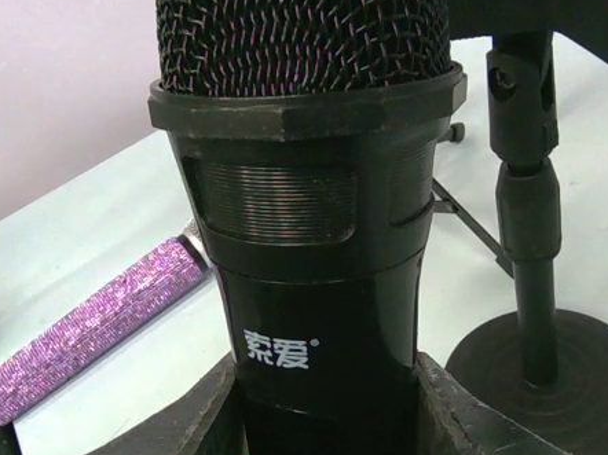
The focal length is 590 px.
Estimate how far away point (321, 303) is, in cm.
9.3
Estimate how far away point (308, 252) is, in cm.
8.8
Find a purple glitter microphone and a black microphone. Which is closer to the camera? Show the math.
Purple glitter microphone: pixel (168, 271), depth ≈ 45.4 cm
Black microphone: pixel (310, 90), depth ≈ 7.7 cm
Compare the depths: 7.7 < 45.4
Answer: black microphone
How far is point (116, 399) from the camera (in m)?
0.416
